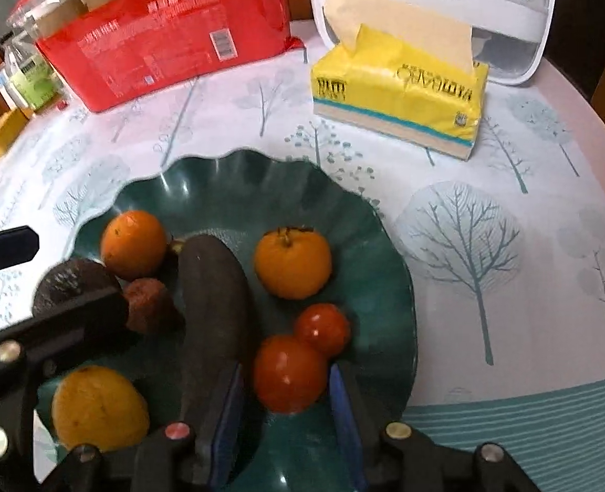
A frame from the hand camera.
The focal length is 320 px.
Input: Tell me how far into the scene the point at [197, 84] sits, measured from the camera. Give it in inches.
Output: 13.0
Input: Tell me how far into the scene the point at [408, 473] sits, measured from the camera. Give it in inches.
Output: 2.2
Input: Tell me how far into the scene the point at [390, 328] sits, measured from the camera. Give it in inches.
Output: 5.6
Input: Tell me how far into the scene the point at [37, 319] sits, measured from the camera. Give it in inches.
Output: 2.5
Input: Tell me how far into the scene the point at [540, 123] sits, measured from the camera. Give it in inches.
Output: 9.7
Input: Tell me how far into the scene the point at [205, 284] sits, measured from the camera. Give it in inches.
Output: 6.0
